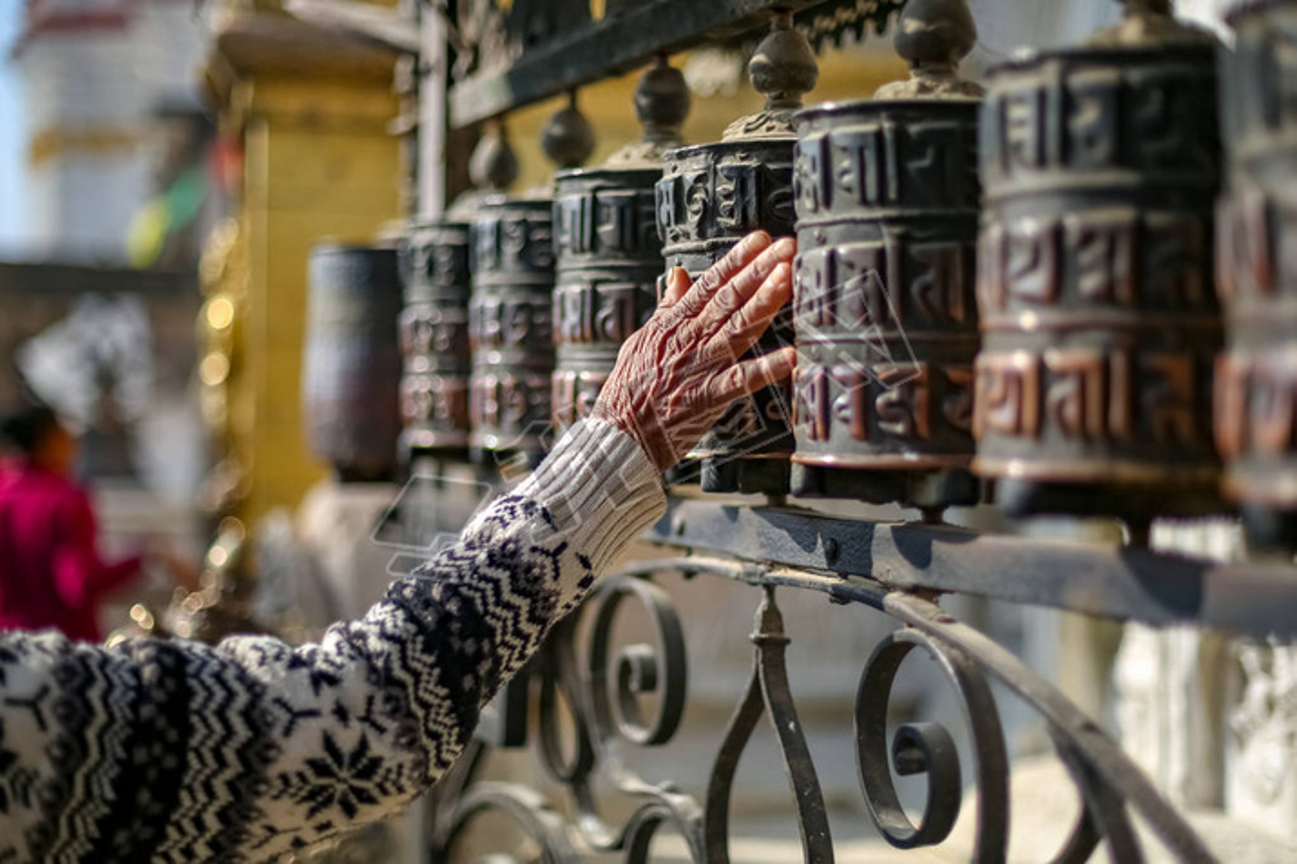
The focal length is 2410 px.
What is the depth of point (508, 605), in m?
1.519
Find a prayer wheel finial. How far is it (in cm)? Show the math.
Location: (778, 80)
Edge pixels: (761, 136), (792, 15)
Apparent size = sqrt((792 - 761)^2 + (136 - 15)^2) = 125 px
Physical size: about 8.2 cm
Distance from the camera = focal length * physical size / apparent size = 2410 * 8.2 / 125 = 158.1 cm
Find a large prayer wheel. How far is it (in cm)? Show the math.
Location: (729, 216)
Edge pixels: (736, 491), (776, 13)
Apparent size = sqrt((776 - 736)^2 + (491 - 13)^2) = 480 px
Physical size: about 31.3 cm
Distance from the camera = focal length * physical size / apparent size = 2410 * 31.3 / 480 = 157.2 cm
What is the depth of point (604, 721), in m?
1.951
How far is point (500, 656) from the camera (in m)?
1.517
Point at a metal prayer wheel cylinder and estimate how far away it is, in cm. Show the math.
Location: (1100, 279)
Edge pixels: (1093, 511), (1133, 4)
Apparent size = sqrt((1133 - 1093)^2 + (511 - 4)^2) = 509 px
Physical size: about 26.0 cm
Distance from the camera = focal length * physical size / apparent size = 2410 * 26.0 / 509 = 123.1 cm
